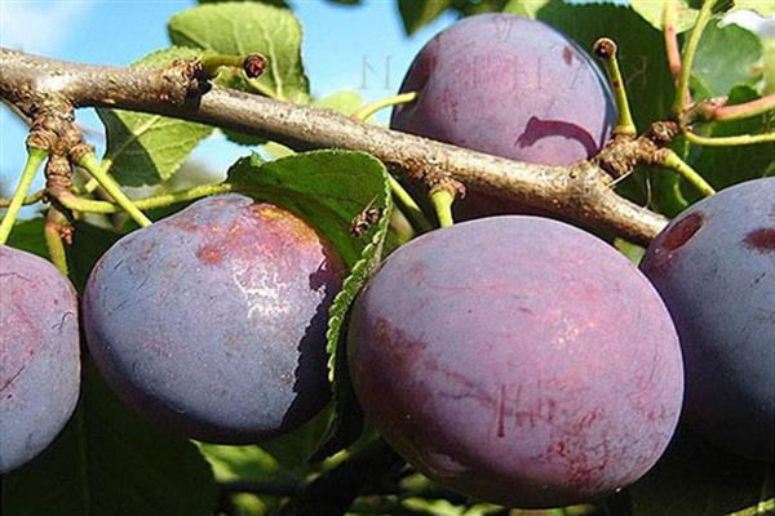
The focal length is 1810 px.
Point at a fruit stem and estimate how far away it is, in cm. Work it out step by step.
Position in the image: (142, 203)
Opposite edges: (65, 207), (230, 188)
Size in pixels = √((230 - 65)² + (207 - 188)²) = 166 px
Physical size ≈ 2.6 cm
Distance = focal length × physical size / size in pixels = 1810 × 2.6 / 166 = 28.3 cm
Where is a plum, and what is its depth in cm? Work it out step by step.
Position in the image: (518, 360)
Opposite edges: (353, 311), (678, 414)
Size in pixels = √((678 - 353)² + (414 - 311)²) = 341 px
Physical size ≈ 4.6 cm
Distance = focal length × physical size / size in pixels = 1810 × 4.6 / 341 = 24.4 cm
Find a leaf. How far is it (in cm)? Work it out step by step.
Position in the image: (333, 216)
Opposite edges: (315, 151), (357, 435)
Size in pixels = √((357 - 315)² + (435 - 151)²) = 287 px
Physical size ≈ 4.2 cm
Distance = focal length × physical size / size in pixels = 1810 × 4.2 / 287 = 26.5 cm
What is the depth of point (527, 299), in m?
0.241
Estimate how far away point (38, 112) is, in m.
0.279
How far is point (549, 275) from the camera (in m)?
0.244
